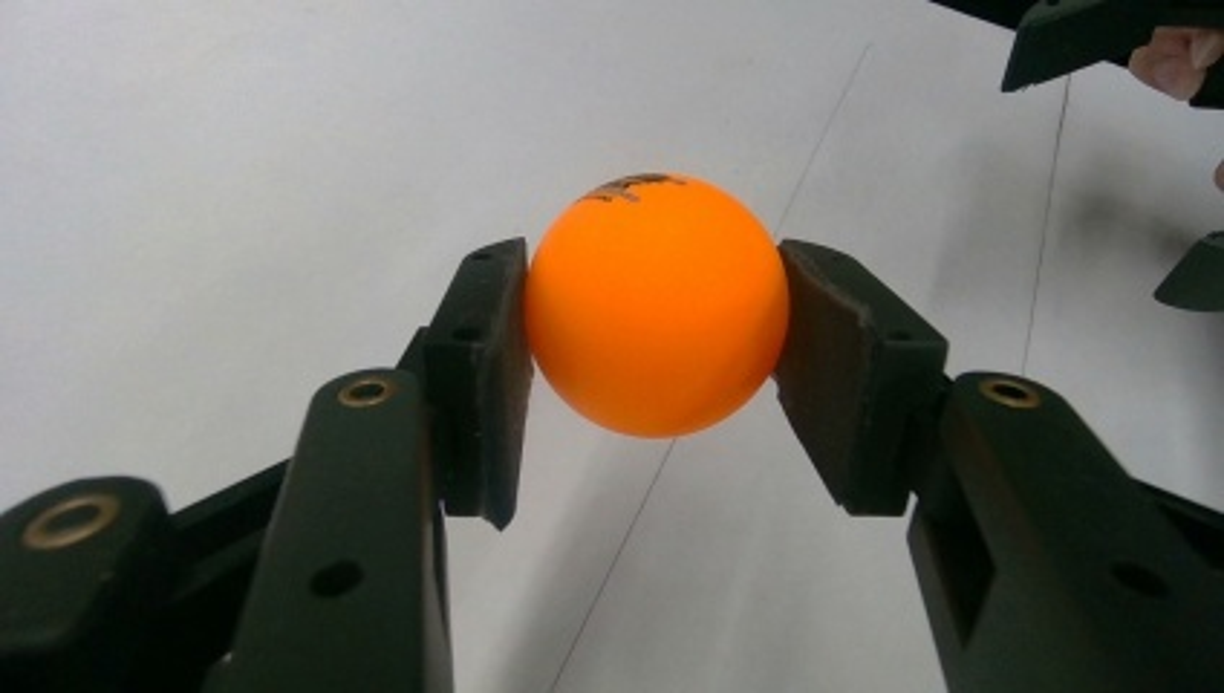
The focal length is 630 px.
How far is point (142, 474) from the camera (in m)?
0.152
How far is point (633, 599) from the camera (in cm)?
15.2
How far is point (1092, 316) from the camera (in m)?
0.224
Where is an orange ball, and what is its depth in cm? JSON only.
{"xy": [656, 301], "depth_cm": 7.5}
